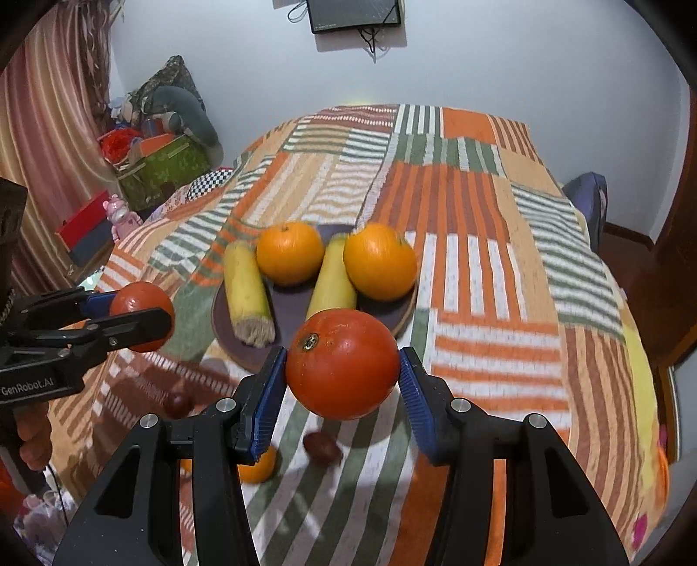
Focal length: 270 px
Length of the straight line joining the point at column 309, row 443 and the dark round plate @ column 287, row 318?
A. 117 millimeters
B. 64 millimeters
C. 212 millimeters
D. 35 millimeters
A.
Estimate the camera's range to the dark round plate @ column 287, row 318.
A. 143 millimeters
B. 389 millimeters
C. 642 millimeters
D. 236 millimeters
D.
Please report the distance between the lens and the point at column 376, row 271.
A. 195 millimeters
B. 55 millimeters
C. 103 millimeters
A.
